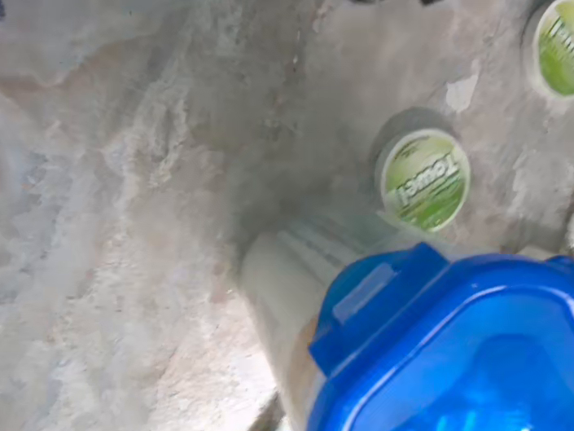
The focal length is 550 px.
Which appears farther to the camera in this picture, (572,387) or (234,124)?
(234,124)

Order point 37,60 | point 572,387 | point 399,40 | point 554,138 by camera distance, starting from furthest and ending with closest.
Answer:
point 554,138 → point 399,40 → point 37,60 → point 572,387

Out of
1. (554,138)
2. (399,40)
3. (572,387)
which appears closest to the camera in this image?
(572,387)

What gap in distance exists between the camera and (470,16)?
9.85 inches

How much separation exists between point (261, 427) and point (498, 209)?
0.515 feet

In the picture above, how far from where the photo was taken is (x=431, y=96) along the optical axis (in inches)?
9.97

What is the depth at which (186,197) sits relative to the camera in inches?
9.50

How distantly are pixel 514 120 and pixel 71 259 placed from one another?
0.207m

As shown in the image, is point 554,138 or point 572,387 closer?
point 572,387

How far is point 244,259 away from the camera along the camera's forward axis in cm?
24.9

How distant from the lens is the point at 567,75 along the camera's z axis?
256mm

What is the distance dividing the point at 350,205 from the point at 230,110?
0.064m

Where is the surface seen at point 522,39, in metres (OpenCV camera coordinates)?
(0.115, -0.080, 0.257)

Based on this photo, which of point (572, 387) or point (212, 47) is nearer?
point (572, 387)

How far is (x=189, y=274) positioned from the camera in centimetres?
24.7

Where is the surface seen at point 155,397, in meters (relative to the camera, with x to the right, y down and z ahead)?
(-0.055, 0.076, 0.254)

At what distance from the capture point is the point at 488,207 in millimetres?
269

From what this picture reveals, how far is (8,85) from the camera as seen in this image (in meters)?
0.224

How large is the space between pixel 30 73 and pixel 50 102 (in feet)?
0.033

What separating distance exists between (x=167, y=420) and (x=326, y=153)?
0.436 feet

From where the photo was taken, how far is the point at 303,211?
0.828ft

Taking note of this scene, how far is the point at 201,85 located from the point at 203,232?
55 mm

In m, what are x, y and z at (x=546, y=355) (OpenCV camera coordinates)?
(0.061, 0.031, 0.118)
